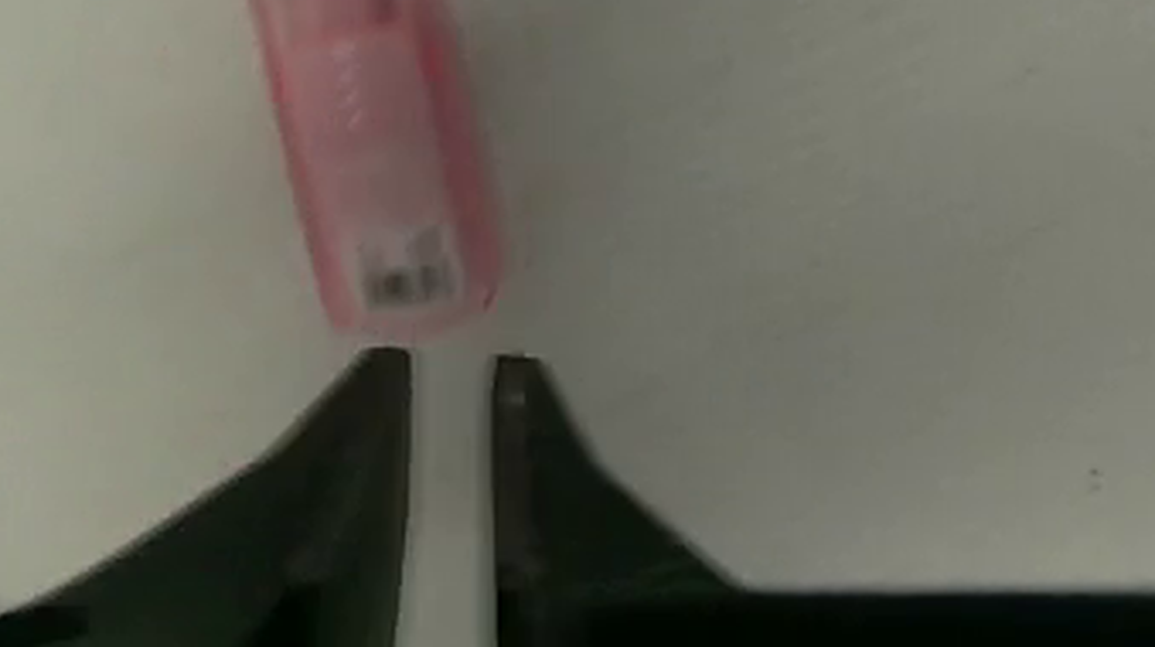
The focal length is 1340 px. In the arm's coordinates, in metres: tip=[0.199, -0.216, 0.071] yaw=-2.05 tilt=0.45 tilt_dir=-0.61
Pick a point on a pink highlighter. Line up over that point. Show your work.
Pink highlighter: pixel (356, 22)
Where the gripper would land: (444, 208)
Offset right in the picture ≈ -0.012 m
Offset up in the picture ≈ 0.027 m
Picture right, in the arm's axes = (cos(yaw), sin(yaw)) = (cos(-2.05), sin(-2.05)) = (-0.461, -0.887)
Picture up, in the arm's axes = (-sin(yaw), cos(yaw)) = (0.887, -0.461)
Move = offset right × picture right + offset up × picture up = -0.012 × (-0.461, -0.887) + 0.027 × (0.887, -0.461) = (0.029, -0.002) m
New position = tip + move = (0.199, -0.216) + (0.029, -0.002) = (0.228, -0.218) m
Length of the move = √(0.029² + (-0.002)²) = 0.029 m
Lined up to begin with (within 0.02 m)? 0.029 ≥ 0.02, so no
